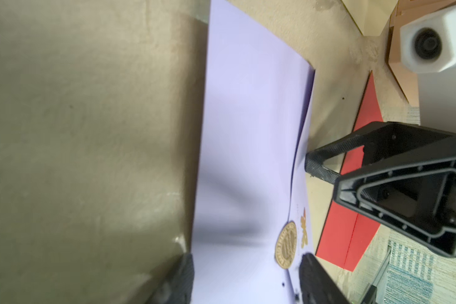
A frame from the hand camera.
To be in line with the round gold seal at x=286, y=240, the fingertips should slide 2.8 cm to the right.
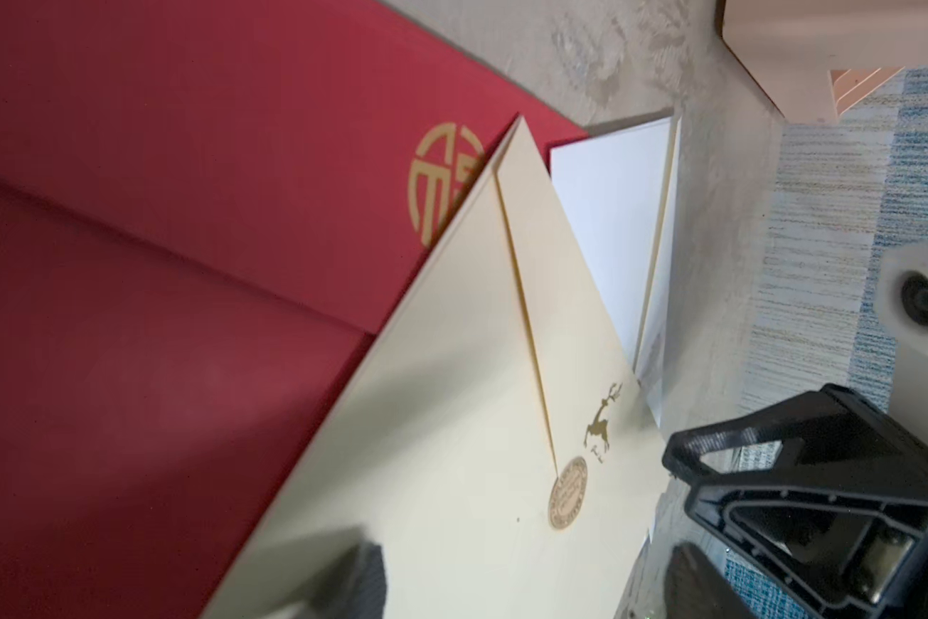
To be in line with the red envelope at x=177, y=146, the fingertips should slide 4.3 cm to the left.
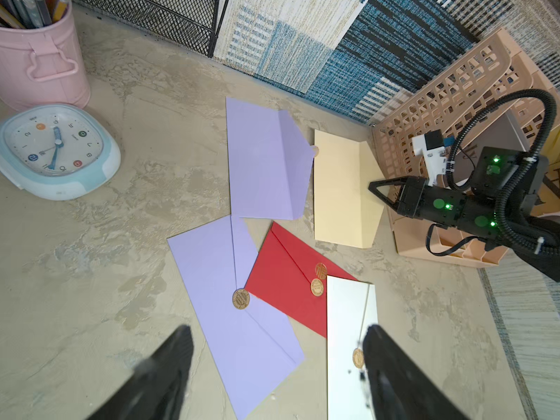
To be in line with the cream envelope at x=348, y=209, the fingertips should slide 13.4 cm to the right.
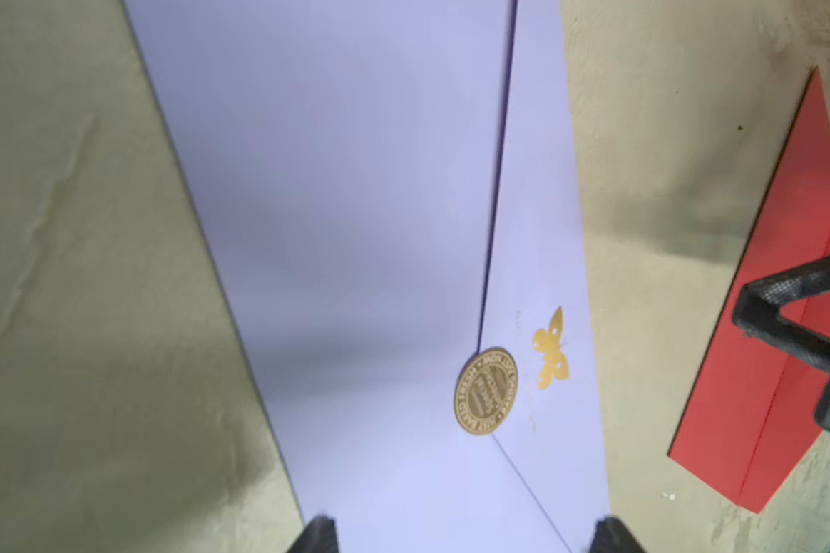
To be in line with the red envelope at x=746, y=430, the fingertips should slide 16.6 cm to the right.
